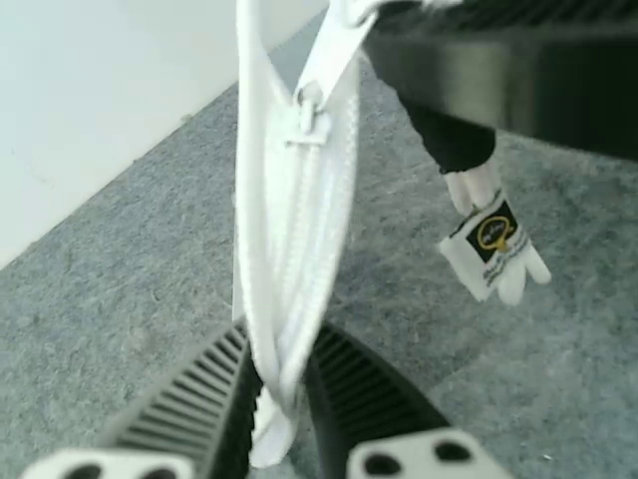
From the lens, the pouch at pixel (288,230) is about 0.105 m away.
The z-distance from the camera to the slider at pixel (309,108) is 0.098 m.
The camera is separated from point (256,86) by 0.100 m.
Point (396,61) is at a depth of 0.098 m.
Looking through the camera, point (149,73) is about 0.409 m away.
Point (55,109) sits 0.374 m from the camera.
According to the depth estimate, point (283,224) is 0.105 m from the camera.
